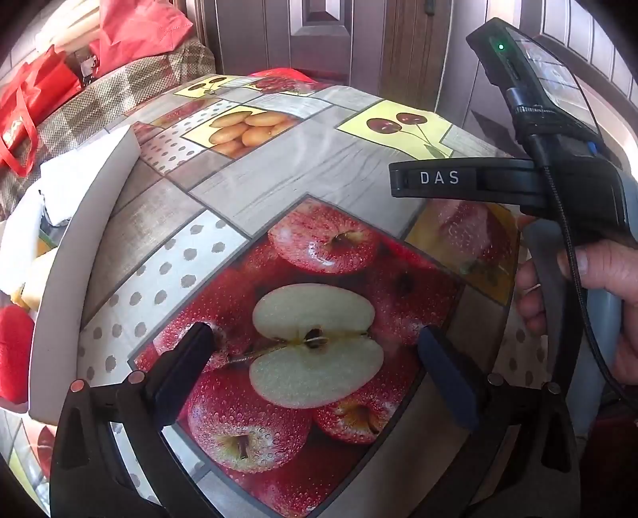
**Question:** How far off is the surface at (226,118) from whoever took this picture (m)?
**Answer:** About 0.258 m

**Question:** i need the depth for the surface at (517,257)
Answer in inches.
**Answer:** About 5.4 in

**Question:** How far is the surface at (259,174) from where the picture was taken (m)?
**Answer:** About 0.185 m

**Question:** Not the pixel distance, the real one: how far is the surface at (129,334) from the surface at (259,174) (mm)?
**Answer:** About 150 mm

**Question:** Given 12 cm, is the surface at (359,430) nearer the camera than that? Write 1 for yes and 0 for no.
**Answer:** 1

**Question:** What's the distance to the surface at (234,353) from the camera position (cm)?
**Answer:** About 10.6 cm

